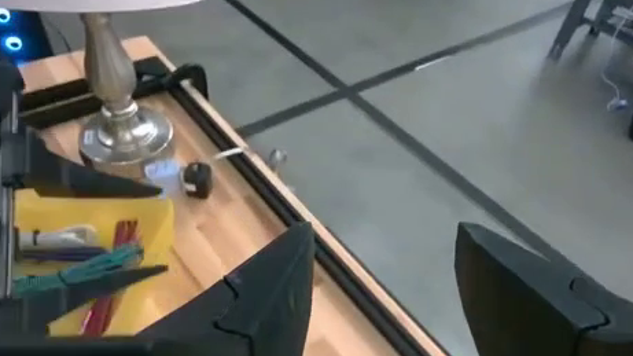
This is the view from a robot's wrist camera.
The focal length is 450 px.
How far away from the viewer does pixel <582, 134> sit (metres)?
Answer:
2.20 meters
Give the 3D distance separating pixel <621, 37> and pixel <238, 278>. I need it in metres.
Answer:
2.99 meters
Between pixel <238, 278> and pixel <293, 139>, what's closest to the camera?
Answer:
pixel <238, 278>
